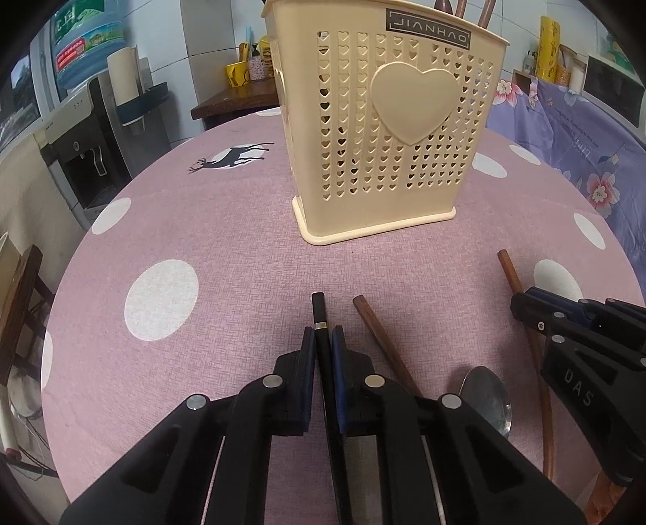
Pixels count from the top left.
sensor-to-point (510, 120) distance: 0.451 m
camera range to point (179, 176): 0.257 m
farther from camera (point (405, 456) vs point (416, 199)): point (416, 199)
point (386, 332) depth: 0.130 m
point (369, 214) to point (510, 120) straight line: 0.699 m
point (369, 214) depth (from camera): 0.163 m
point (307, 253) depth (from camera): 0.168 m
